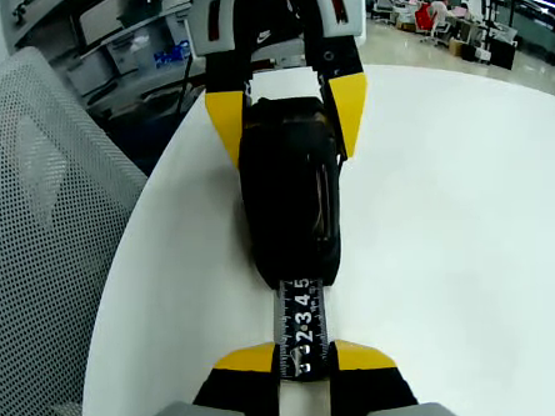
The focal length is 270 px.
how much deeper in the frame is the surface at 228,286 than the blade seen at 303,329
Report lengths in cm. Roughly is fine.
About 4 cm.
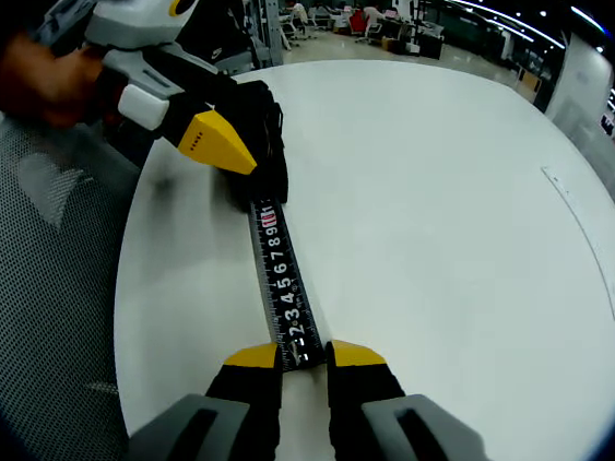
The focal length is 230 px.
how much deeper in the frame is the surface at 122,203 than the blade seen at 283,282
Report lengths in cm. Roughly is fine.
About 8 cm.
